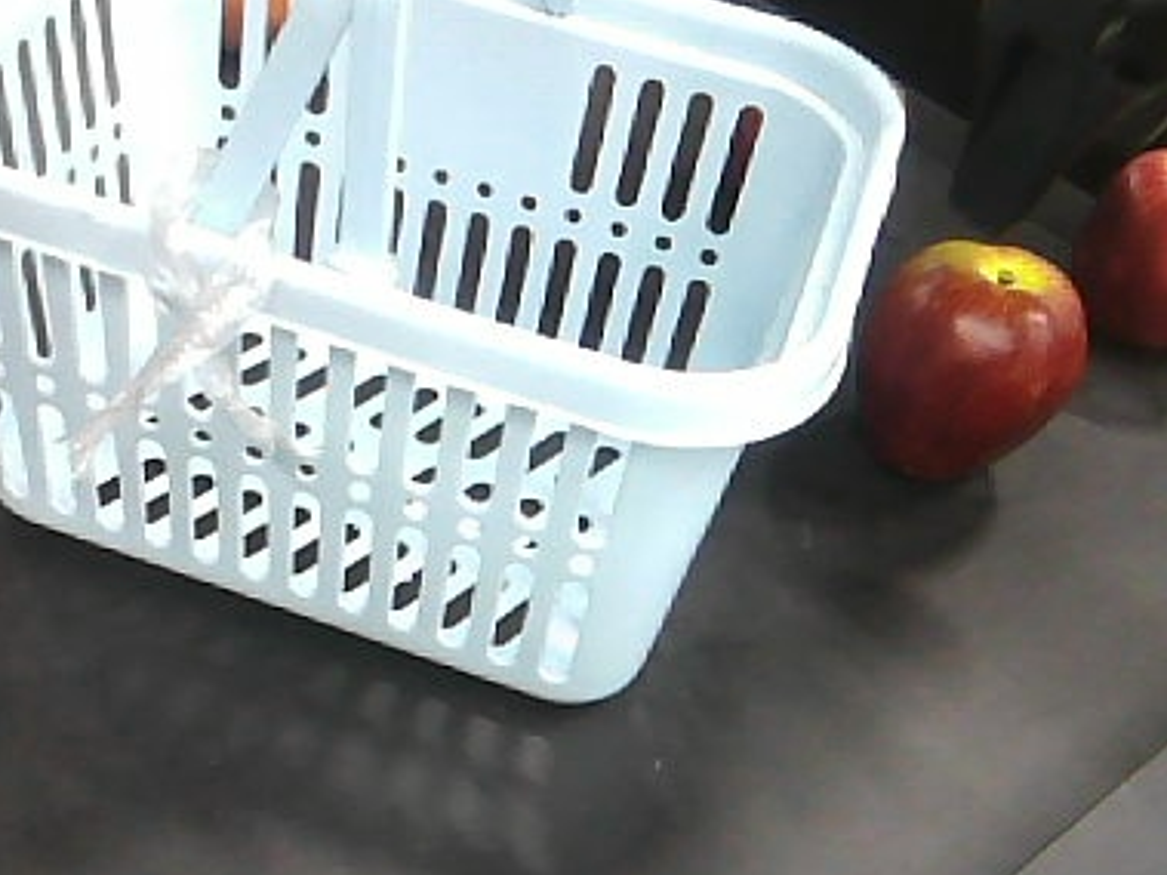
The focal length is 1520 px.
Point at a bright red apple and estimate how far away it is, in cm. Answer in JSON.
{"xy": [977, 334], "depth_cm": 51.5}
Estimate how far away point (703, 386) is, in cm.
34.6
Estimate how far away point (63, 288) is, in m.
0.396
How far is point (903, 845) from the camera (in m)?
0.451
